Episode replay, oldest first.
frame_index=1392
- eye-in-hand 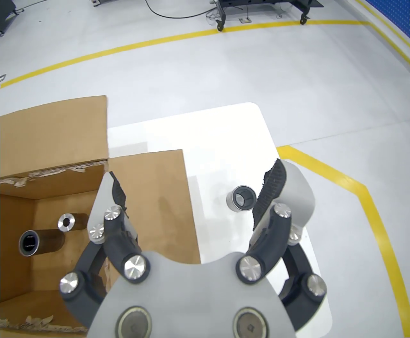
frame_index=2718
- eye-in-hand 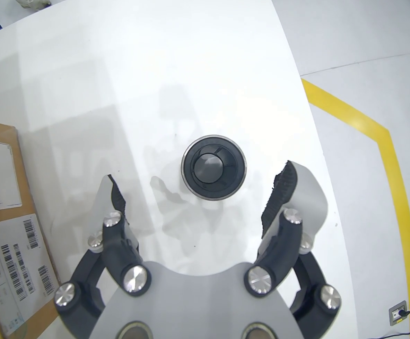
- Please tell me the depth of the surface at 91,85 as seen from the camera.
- 19.1 cm
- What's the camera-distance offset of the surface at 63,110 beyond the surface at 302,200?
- 11.0 cm
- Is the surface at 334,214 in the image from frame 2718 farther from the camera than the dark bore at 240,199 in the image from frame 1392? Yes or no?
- No
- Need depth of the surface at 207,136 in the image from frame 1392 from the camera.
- 42.9 cm
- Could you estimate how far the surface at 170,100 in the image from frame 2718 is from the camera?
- 19.3 cm
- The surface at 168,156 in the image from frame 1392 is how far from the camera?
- 24.1 cm
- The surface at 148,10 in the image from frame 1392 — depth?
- 169.9 cm
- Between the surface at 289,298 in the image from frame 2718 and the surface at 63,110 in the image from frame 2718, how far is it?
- 36.3 cm
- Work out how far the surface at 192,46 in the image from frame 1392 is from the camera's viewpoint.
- 144.4 cm
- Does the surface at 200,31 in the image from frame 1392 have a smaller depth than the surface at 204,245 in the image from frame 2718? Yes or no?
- No
